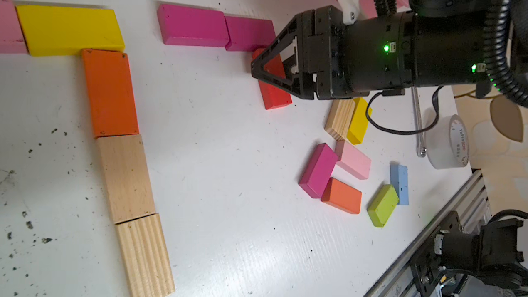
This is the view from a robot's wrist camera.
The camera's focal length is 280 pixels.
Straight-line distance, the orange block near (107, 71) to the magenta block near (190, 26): 8.2cm.
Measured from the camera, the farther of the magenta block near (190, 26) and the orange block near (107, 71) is the magenta block.
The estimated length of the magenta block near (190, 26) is 6.1cm.
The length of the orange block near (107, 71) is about 6.0cm.
